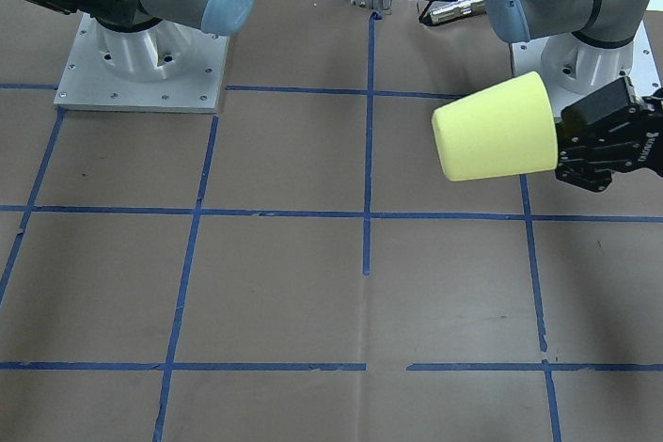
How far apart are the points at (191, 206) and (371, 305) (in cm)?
31.0
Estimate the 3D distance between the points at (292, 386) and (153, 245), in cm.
29.7
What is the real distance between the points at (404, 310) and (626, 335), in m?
0.306
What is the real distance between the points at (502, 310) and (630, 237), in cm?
23.5
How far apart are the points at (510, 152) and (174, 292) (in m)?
0.581
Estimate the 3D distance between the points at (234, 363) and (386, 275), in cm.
23.6
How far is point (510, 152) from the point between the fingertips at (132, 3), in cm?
28.7
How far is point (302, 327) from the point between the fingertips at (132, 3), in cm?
49.5
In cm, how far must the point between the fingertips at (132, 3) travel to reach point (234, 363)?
49.9
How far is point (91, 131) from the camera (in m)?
1.028
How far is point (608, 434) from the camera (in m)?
0.827
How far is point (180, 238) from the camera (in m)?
0.936
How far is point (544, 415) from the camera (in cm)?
83.0
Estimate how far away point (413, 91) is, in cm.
109.6
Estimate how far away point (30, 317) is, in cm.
86.6
